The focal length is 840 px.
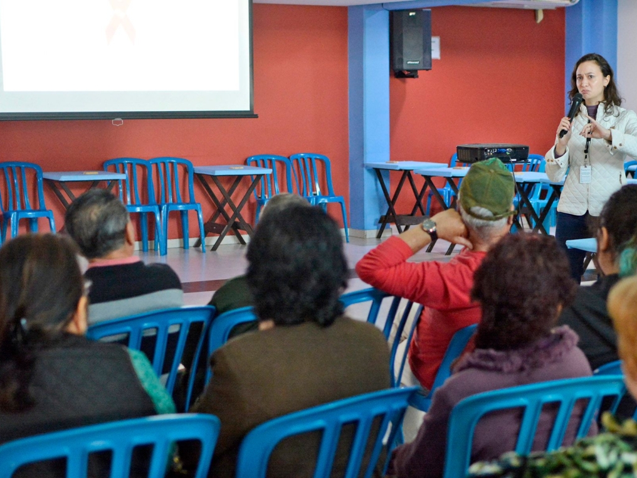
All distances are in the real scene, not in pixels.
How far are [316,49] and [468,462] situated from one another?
710cm

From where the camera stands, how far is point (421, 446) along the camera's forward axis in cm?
157

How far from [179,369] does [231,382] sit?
112cm

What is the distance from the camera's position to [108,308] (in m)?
2.21

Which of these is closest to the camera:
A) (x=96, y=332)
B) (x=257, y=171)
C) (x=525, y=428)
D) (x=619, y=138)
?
(x=525, y=428)

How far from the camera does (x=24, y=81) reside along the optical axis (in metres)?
6.40

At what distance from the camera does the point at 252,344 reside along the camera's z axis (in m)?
1.48

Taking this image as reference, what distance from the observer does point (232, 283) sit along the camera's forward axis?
2.30 m

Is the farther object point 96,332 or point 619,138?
point 619,138

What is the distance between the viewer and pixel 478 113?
9273 mm

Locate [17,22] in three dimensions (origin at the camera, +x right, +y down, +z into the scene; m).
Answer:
(-2.27, -1.63, 6.33)

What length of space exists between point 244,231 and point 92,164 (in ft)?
5.02

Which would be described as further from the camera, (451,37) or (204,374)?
(451,37)

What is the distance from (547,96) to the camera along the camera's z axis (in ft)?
31.9

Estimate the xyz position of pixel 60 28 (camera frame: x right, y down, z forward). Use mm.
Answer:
(-2005, -1635, 6511)

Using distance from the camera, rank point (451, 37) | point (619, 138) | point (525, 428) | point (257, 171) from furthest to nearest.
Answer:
1. point (451, 37)
2. point (257, 171)
3. point (619, 138)
4. point (525, 428)

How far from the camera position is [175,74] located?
701cm

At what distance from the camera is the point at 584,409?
1563 millimetres

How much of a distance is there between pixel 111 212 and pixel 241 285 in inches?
18.0

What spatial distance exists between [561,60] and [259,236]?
8.87 m

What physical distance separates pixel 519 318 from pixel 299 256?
16.8 inches

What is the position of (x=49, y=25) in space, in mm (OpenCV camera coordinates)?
(-2078, -1647, 6464)

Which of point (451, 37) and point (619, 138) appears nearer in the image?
point (619, 138)
